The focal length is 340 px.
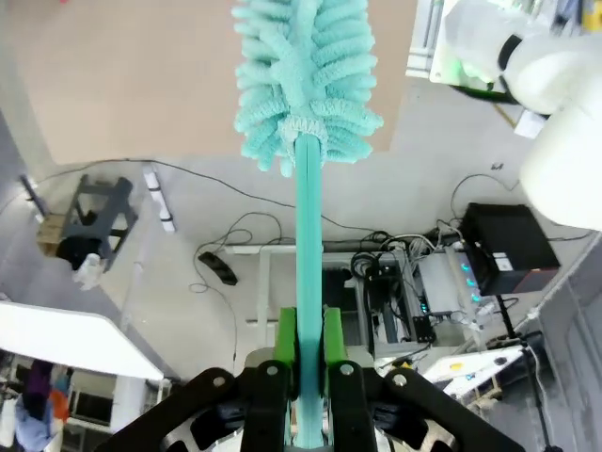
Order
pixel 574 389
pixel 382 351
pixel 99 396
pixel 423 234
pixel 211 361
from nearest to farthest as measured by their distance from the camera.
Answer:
pixel 382 351 < pixel 423 234 < pixel 574 389 < pixel 211 361 < pixel 99 396

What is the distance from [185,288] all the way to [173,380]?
2.58m

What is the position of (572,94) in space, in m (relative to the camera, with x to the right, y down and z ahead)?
(0.277, -0.142, 0.254)

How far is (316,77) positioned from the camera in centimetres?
12.4

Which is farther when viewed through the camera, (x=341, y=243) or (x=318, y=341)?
(x=341, y=243)

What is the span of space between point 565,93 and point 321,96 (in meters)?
0.35

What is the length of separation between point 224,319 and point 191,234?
41.49 inches

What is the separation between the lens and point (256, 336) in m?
2.94

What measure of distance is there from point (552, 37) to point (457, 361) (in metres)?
1.57

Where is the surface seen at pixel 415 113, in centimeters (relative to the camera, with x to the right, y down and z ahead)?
(48.1, -51.4, 137.3)

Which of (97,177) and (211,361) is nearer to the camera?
(97,177)

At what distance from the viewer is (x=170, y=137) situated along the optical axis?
495mm

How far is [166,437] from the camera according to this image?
73 millimetres

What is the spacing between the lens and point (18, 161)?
1.48 meters

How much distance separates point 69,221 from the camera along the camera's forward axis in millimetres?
1433

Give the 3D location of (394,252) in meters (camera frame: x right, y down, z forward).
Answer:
(0.513, 0.119, 1.904)

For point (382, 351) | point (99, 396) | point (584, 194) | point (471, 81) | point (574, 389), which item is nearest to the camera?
point (584, 194)

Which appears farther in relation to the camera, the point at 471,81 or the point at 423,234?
the point at 423,234

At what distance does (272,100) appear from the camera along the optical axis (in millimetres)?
127

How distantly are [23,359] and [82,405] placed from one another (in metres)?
2.05

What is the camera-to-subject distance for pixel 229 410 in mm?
93

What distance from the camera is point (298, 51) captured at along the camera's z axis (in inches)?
4.76

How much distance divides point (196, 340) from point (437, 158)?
2.67m
